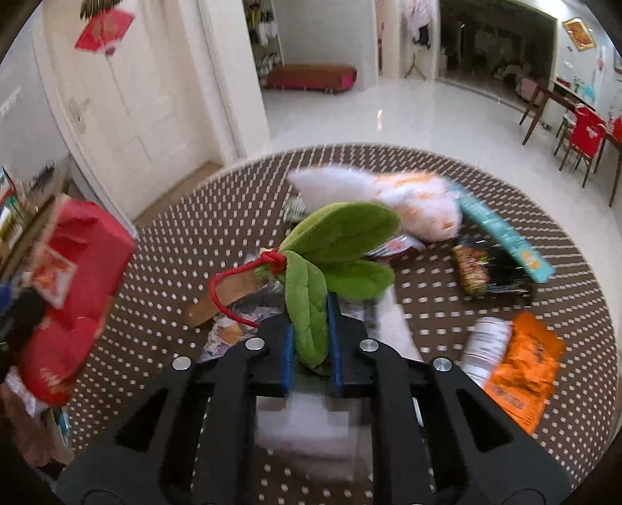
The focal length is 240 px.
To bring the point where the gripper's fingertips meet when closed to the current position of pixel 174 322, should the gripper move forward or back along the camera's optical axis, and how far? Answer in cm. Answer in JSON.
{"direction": "forward", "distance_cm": 2.2}

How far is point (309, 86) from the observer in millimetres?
2813

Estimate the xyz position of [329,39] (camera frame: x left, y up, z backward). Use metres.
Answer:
(-0.247, 2.723, -2.421)

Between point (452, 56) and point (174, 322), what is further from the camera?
point (452, 56)

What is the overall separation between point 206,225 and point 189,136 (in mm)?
1890

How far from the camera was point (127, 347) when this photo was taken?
135 millimetres

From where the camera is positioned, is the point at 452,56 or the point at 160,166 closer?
the point at 160,166

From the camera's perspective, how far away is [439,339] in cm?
12.5

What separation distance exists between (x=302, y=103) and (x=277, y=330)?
9.751 ft

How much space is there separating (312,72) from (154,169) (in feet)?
7.668

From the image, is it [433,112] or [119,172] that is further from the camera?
[433,112]

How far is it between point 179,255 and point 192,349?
9.4 cm

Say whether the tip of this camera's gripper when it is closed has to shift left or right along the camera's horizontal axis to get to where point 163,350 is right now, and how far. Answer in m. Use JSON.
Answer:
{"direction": "left", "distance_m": 0.106}

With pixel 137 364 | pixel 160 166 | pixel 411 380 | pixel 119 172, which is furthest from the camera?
pixel 160 166

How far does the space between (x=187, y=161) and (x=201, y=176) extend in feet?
0.723

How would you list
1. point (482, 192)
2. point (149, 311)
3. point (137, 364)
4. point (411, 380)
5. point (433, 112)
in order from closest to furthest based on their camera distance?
point (411, 380) < point (137, 364) < point (149, 311) < point (482, 192) < point (433, 112)

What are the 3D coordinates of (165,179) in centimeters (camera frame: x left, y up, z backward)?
(121.2, 50.5, -169.2)

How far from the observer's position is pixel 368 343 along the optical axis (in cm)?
7.3

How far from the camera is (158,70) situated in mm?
1155

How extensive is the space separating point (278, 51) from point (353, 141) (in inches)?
102.90

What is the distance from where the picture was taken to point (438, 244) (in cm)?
17.0

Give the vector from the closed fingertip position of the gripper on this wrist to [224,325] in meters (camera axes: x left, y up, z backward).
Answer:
(0.059, -0.019, -0.015)

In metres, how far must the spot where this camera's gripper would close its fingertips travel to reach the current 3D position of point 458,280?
0.106

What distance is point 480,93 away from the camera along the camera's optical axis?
2890 millimetres

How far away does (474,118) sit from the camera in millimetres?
2091

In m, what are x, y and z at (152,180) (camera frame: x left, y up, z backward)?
(1.291, 0.486, -1.601)

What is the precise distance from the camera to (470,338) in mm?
116
